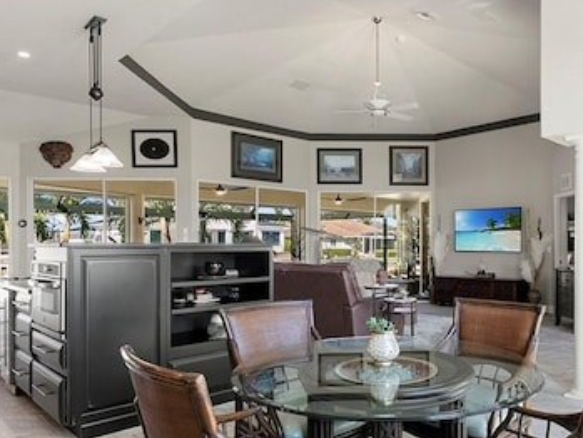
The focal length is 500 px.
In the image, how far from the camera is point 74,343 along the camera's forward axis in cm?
339

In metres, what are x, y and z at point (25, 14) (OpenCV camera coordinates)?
(-2.05, -1.61, 4.55)

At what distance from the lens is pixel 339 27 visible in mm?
6323

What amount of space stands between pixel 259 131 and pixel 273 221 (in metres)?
1.59

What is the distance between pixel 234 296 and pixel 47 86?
396 cm

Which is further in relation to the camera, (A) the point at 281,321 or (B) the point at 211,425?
(A) the point at 281,321

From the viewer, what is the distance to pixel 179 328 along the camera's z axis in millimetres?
4210

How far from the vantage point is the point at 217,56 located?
6.60 metres

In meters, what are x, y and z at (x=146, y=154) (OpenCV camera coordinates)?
(-2.14, -0.96, 8.27)

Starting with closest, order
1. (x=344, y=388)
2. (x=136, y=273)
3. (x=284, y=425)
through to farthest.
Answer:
(x=344, y=388)
(x=284, y=425)
(x=136, y=273)

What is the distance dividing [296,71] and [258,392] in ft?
20.5

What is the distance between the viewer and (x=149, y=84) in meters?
6.73

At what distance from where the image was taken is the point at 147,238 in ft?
28.2

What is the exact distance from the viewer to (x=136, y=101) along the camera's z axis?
24.1ft

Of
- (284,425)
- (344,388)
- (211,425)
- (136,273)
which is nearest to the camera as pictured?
(211,425)

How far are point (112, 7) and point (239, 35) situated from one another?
2025mm

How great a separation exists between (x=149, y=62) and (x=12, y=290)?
3167mm

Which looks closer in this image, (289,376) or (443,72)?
(289,376)

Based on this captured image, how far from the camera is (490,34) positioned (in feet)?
19.1

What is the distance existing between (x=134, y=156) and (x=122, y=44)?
3.18 m

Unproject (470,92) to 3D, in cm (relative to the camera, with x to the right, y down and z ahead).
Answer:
(284, -200, 771)

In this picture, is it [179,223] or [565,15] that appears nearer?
[565,15]

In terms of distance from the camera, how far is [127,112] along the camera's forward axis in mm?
7997
